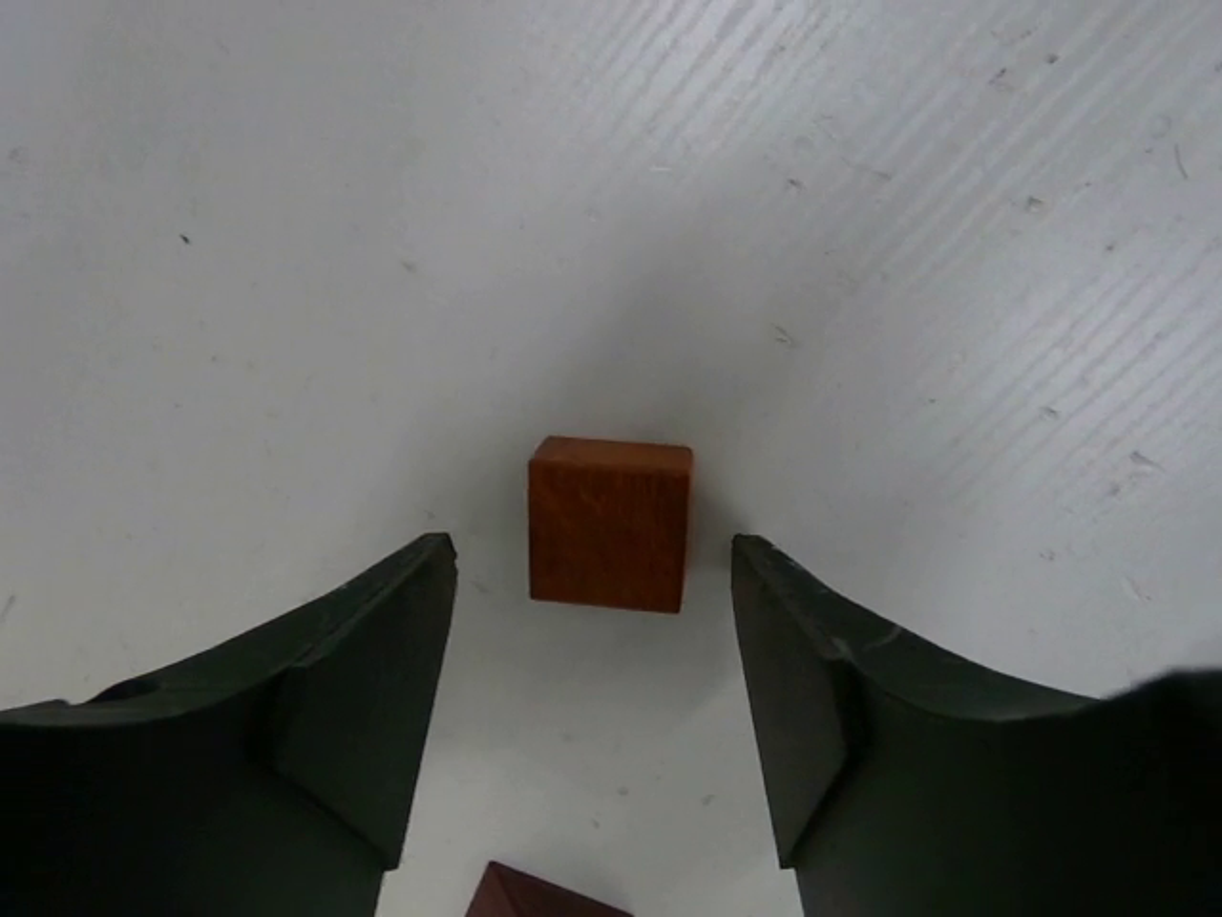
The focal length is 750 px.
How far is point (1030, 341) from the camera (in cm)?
12.9
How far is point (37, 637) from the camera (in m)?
0.186
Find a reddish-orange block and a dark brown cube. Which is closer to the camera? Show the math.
Reddish-orange block: pixel (608, 501), depth ≈ 13.6 cm
Dark brown cube: pixel (506, 887), depth ≈ 19.0 cm
Compare the depths: 13.6 < 19.0
Closer: reddish-orange block
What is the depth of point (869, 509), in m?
0.144
